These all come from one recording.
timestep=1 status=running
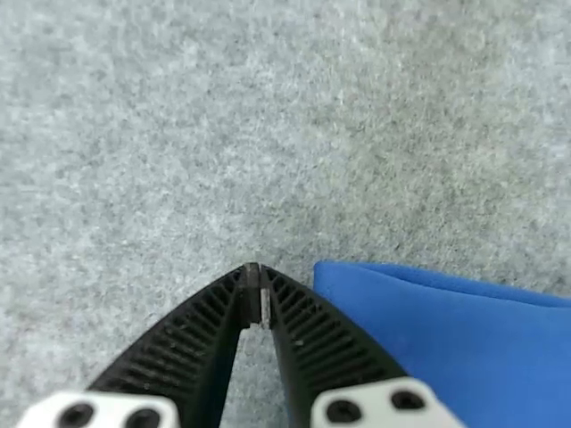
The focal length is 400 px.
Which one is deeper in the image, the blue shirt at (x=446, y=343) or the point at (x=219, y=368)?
blue shirt at (x=446, y=343)
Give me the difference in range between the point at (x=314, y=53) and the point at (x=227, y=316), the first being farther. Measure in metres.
0.030
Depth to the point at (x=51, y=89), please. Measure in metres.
0.121
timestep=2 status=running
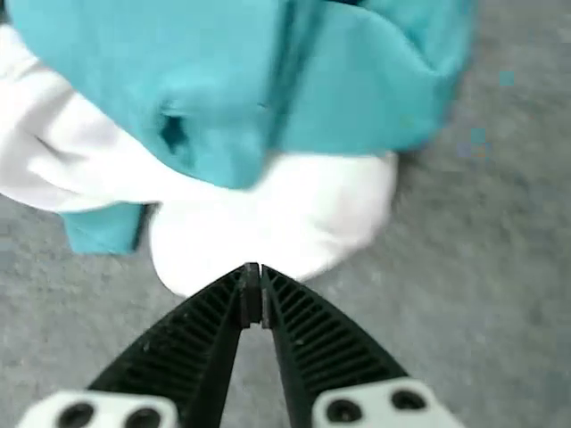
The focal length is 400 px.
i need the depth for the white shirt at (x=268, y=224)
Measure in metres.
0.194
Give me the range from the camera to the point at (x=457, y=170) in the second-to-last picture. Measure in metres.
0.143
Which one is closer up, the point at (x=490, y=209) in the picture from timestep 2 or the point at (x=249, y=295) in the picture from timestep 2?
point at (x=249, y=295) in the picture from timestep 2
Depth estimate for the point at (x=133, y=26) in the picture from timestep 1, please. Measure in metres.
0.123
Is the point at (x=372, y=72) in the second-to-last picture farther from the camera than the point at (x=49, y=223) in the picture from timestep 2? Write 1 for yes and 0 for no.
0
